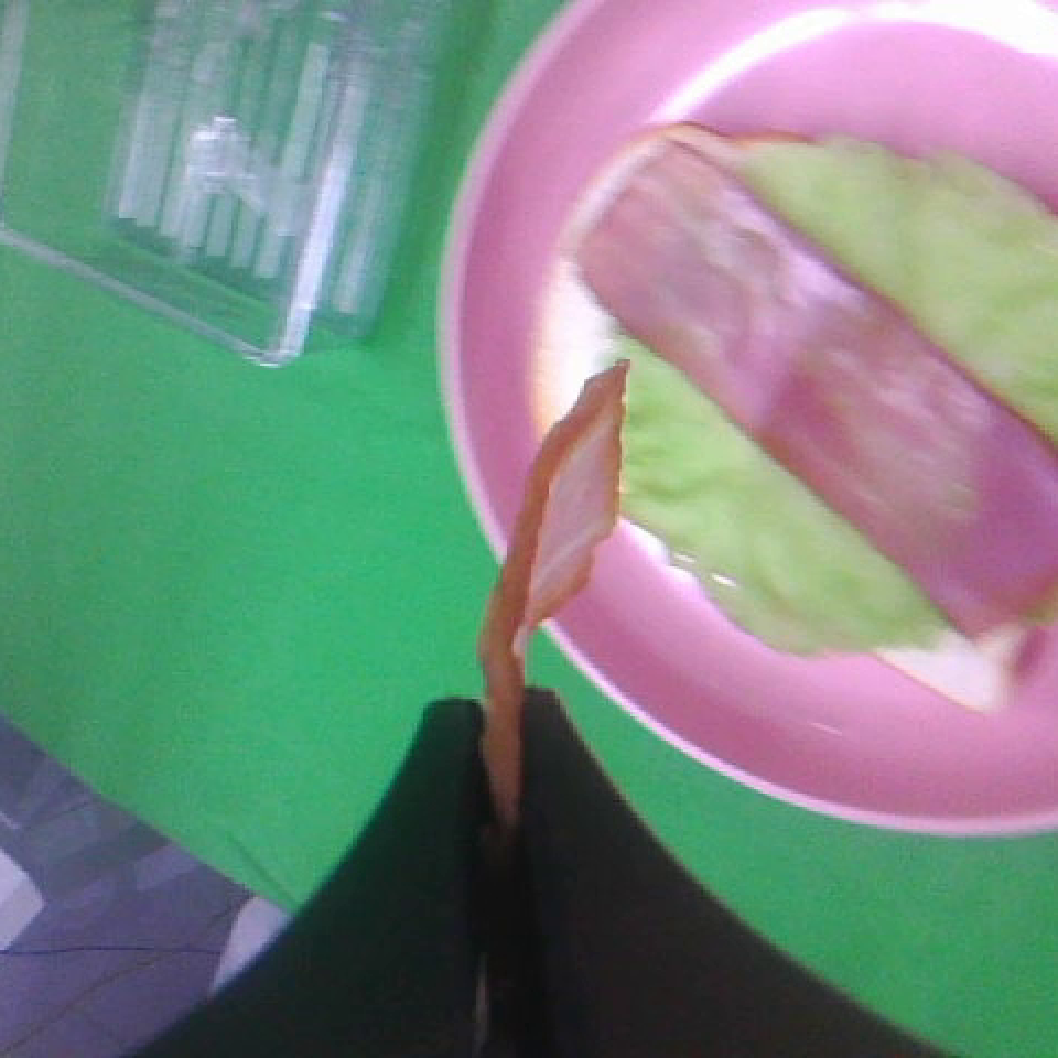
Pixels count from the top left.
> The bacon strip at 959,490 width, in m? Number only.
0.041
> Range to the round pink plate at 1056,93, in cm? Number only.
24.5
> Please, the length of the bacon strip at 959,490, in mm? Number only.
131
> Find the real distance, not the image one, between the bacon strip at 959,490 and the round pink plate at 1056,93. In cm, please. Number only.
9.1
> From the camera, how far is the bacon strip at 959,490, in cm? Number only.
23.7
